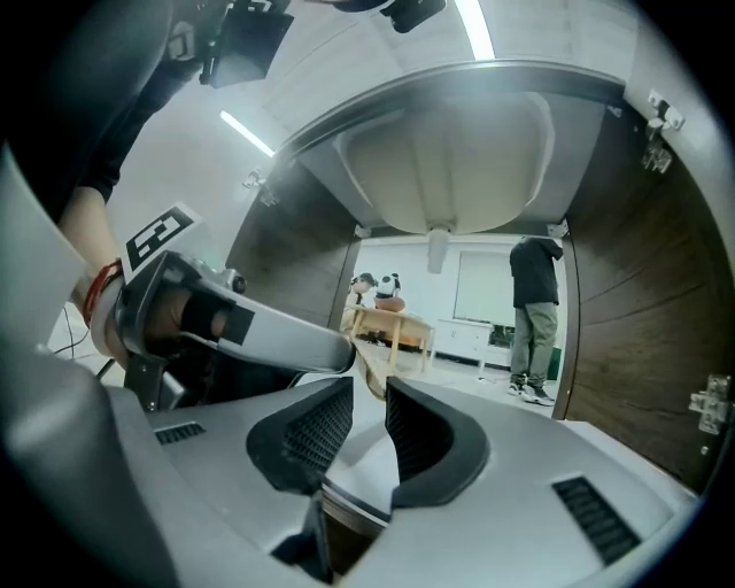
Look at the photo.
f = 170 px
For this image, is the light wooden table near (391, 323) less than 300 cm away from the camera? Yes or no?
Yes.
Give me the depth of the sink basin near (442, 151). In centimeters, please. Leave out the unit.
23.9
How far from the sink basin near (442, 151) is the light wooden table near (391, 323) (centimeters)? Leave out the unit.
100.3
